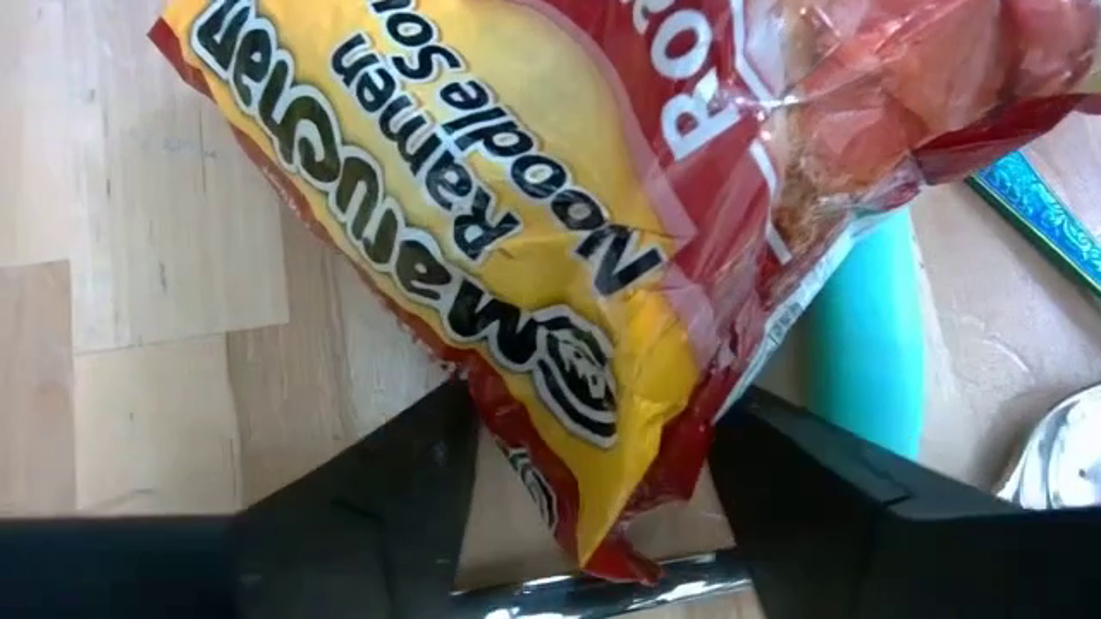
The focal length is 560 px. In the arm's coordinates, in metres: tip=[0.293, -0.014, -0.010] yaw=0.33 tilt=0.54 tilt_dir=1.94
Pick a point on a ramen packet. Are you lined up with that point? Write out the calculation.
Ramen packet: pixel (568, 224)
Going straight down, the gripper lands at: (600, 405)
Gap right in the picture: about -0.007 m
Gap up in the picture: about 0.020 m
Picture right, in the arm's axes = (cos(yaw), sin(yaw)) = (cos(0.33), sin(0.33)) = (0.946, 0.324)
Picture up, in the arm's axes = (-sin(yaw), cos(yaw)) = (-0.324, 0.946)
Move = gap right * picture right + gap up * picture up = -0.007 * (0.946, 0.324) + 0.020 * (-0.324, 0.946) = (-0.013, 0.017) m
Goal = tip + move = (0.293, -0.014) + (-0.013, 0.017) = (0.280, 0.003) m
Length of the move = sqrt((-0.013)^2 + 0.017^2) = 0.021 m
Lined up (within 0.02 m)? 0.021 >= 0.02, so no
